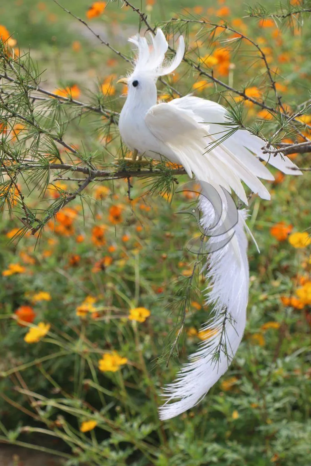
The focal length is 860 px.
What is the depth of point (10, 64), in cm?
98.6
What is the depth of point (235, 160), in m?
0.941
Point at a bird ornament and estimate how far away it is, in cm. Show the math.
Location: (216, 174)
Endpoints: (180, 37), (219, 378)
Size in the image = √((219 - 180)² + (378 - 37)²) = 343 px
True size ≈ 38.0 cm
Distance from the camera = focal length · true size / size in the image = 860 · 38.0 / 343 = 95.3 cm
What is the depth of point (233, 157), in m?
0.943
